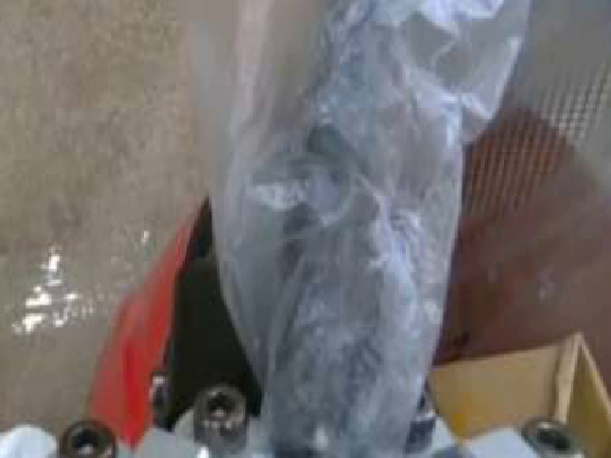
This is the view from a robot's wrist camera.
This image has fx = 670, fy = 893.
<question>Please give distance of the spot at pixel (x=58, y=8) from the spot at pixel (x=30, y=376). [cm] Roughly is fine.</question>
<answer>21</answer>
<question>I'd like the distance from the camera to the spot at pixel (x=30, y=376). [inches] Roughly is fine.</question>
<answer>16</answer>
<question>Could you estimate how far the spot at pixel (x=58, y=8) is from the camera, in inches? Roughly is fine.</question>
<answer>19</answer>
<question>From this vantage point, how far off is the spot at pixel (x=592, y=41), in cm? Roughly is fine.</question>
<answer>21</answer>
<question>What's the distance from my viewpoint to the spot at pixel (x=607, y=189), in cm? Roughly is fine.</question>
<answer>23</answer>
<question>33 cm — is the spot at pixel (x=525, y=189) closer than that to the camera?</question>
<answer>yes</answer>
